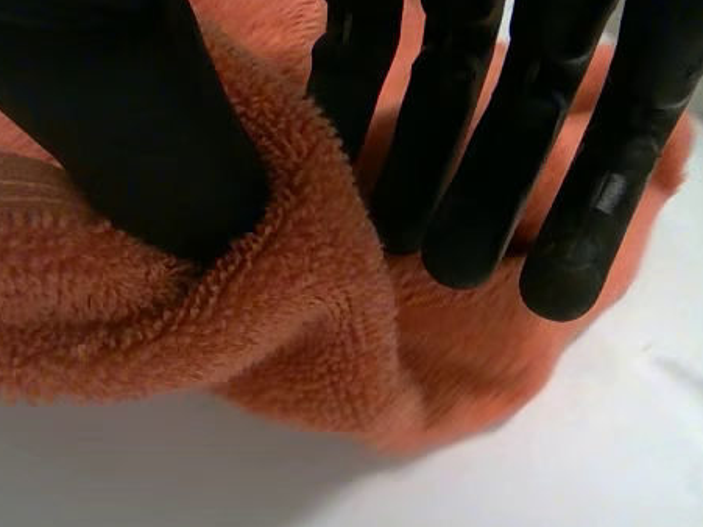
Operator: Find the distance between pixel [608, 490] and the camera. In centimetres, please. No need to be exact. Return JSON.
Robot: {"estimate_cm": 17}
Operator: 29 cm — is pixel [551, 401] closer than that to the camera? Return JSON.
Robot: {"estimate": true}
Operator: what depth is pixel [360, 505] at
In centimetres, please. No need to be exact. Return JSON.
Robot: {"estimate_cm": 13}
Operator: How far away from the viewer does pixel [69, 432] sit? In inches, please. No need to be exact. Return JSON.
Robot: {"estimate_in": 5}
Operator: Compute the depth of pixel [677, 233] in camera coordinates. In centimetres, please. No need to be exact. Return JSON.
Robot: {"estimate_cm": 35}
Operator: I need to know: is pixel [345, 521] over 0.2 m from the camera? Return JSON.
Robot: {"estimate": false}
